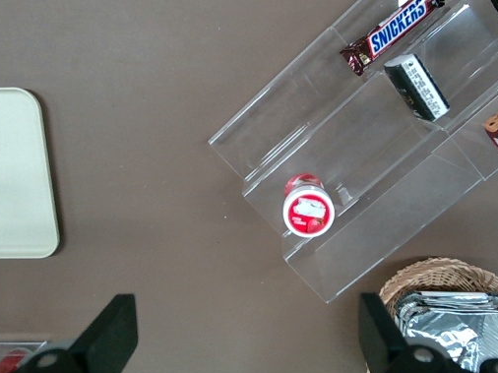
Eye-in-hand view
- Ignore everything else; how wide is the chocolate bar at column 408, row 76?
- 4.0 centimetres
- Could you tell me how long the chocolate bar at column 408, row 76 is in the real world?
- 7.9 centimetres
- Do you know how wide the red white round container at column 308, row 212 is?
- 5.2 centimetres
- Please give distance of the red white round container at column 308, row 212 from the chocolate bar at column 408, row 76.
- 17.9 centimetres
